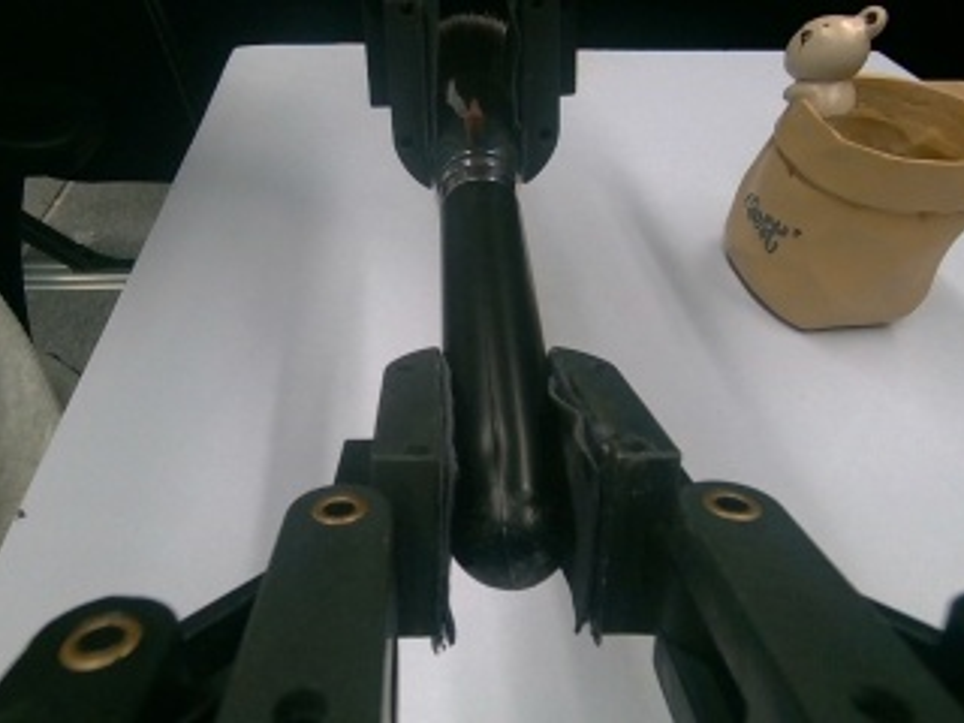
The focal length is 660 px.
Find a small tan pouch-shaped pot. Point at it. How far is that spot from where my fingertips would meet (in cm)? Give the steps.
Where the fingertips would meet: at (490, 399), depth ≈ 11.2 cm
Small tan pouch-shaped pot: at (869, 182), depth ≈ 22.1 cm
Ahead = object depth − fingertip depth = 22.1 − 11.2 = 10.9 cm
Right of the fingertips ≈ 13.7 cm
Down from the fingertips ≈ -6.7 cm
Straight-line distance = √(ahead² + right² + down²) = √(10.9² + 13.7² + (-6.7)²) = 18.7 cm
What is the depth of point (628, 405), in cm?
8.2
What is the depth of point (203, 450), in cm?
21.5
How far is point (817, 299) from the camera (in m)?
0.25
